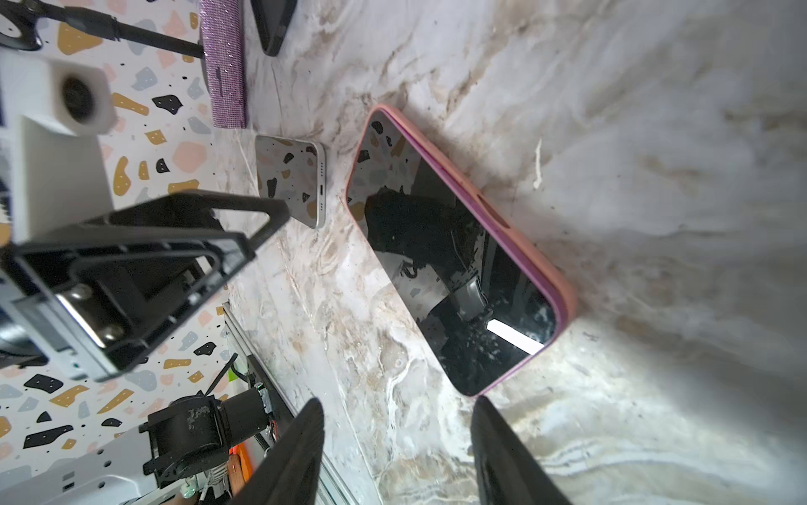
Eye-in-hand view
Question: Find the left/right offset of the dark phone near x=273, y=25 relative to the tips of the gripper.
Answer: 110 mm to the left

Question: How far is the pink case near x=534, y=264 from where the fingertips are?
Answer: 71 mm

Question: How far should the fingers shift up or down, in the wrist frame, to be in line with the dark phone near x=273, y=25?
Answer: 143 mm up

Question: How much more must the gripper move forward for its fingers to be level with the dark phone near x=273, y=25?
Answer: 256 mm

